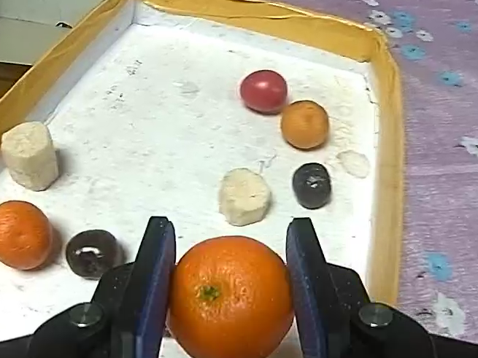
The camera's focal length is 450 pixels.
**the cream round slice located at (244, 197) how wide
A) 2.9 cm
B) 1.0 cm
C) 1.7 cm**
A) 2.9 cm

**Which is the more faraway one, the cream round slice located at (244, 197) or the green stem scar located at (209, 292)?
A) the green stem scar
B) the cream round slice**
B) the cream round slice

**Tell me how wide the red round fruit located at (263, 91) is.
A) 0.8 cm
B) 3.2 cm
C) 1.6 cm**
B) 3.2 cm

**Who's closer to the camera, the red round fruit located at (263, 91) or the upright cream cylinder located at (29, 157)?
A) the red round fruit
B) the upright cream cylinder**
B) the upright cream cylinder

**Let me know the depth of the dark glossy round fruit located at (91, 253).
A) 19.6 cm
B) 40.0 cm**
A) 19.6 cm

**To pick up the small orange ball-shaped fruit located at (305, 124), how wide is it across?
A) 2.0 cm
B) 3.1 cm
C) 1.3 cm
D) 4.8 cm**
B) 3.1 cm

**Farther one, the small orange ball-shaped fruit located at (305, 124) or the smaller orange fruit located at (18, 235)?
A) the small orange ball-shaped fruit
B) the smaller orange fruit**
A) the small orange ball-shaped fruit

